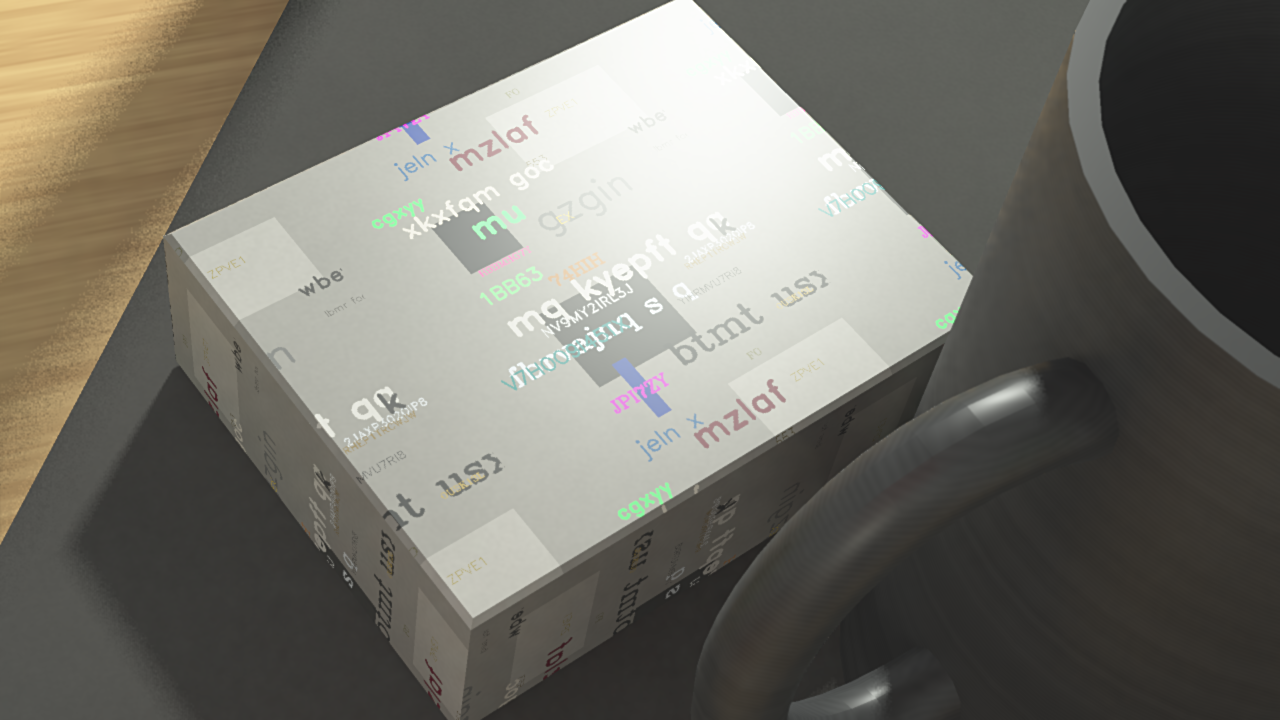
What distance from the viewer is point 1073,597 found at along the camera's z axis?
203 mm

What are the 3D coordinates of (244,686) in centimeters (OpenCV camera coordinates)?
(-4.9, 4.1, 25.0)

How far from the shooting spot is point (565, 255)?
0.26 m

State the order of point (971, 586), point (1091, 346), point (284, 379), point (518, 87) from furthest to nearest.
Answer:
point (518, 87) > point (284, 379) > point (971, 586) > point (1091, 346)

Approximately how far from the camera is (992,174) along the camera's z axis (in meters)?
0.32

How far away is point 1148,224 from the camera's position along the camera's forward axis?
0.797 feet

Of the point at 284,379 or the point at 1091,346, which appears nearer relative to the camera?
the point at 1091,346

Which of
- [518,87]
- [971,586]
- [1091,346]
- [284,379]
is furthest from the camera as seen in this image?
[518,87]

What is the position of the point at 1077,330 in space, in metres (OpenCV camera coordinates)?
(0.040, -0.003, 0.185)

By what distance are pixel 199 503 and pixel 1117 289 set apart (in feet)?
0.45

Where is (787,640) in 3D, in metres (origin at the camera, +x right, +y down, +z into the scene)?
(0.014, 0.026, 0.184)

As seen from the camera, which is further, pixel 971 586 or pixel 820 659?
pixel 820 659

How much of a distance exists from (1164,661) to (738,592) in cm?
4.6

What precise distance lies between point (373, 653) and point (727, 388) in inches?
2.21

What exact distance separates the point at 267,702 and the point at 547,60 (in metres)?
0.10

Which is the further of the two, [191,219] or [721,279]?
[191,219]

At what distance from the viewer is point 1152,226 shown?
0.24m

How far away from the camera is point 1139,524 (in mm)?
189

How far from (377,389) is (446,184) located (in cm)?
3.4

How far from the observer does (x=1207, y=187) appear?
0.782ft

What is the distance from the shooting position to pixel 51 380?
0.930 ft

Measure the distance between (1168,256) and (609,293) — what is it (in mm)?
70

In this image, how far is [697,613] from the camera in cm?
26.5
